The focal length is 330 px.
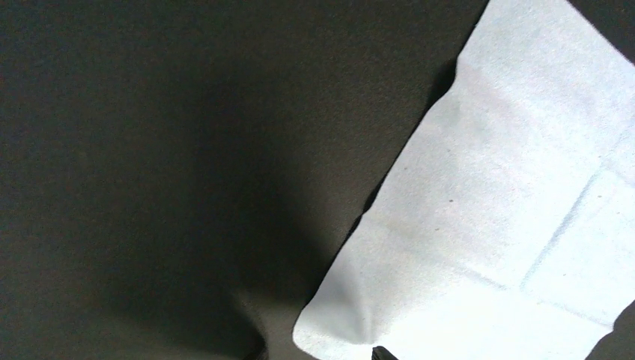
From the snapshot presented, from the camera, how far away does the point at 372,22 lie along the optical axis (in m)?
0.090

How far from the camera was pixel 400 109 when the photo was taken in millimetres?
98

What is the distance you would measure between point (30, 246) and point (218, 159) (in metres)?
0.055

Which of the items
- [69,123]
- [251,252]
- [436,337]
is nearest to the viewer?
[69,123]

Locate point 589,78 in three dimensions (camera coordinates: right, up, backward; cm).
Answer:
(9.1, 3.5, -10.9)

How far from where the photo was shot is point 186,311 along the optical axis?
102 millimetres

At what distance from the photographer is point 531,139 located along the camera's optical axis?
0.111m

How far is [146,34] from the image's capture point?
0.259 ft

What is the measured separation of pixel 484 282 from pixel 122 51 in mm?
139

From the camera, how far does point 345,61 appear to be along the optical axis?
0.298ft

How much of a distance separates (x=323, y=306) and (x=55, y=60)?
0.335 feet

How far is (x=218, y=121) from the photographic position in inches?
3.47

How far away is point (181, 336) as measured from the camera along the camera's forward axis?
104mm

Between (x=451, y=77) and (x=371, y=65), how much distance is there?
0.085 ft

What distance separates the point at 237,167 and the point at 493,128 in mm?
83

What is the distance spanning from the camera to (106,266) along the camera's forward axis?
93mm

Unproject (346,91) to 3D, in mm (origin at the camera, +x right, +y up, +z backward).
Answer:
(7, 26, -93)

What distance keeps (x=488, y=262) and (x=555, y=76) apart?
0.223 ft

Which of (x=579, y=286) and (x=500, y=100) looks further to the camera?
(x=579, y=286)

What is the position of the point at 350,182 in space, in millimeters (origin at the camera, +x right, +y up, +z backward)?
(9, 0, -101)

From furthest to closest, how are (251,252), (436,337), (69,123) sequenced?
(436,337) > (251,252) > (69,123)

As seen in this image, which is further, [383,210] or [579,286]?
[579,286]
